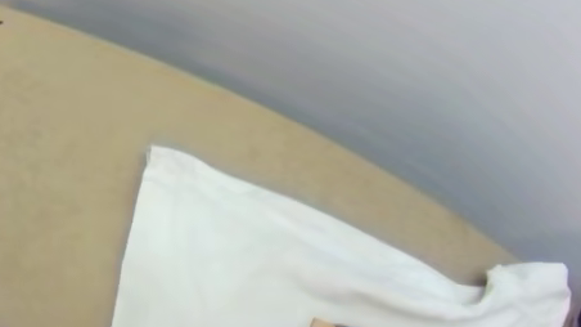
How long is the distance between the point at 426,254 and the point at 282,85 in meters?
0.283

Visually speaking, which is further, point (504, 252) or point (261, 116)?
point (504, 252)

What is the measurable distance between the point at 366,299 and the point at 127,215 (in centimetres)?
22.7

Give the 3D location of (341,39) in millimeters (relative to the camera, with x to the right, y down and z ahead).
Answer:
(70, -152, 538)

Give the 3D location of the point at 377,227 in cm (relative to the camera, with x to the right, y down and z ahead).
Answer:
(9.2, 6.2, 45.5)

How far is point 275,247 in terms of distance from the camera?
0.371m

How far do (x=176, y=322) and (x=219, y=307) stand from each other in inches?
1.43

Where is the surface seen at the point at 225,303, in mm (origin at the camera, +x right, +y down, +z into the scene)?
(-46, 104, 319)

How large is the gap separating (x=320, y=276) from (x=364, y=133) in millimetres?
303

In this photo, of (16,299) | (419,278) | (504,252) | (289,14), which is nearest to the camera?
(16,299)

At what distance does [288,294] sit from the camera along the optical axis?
35.3 cm

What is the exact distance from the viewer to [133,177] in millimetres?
341

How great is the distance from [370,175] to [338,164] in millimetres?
45

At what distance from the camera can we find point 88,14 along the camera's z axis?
1.732 ft

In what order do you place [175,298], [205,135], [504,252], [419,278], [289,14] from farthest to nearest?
[504,252] → [289,14] → [419,278] → [205,135] → [175,298]

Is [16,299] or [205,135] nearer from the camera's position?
[16,299]

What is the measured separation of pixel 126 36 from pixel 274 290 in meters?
0.396

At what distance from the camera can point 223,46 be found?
0.560 metres

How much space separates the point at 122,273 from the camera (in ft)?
0.951

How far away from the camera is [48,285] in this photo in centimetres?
25.7

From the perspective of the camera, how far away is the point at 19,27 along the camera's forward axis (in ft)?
1.231

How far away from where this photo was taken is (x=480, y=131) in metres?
0.604

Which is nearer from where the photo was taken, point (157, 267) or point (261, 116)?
point (157, 267)
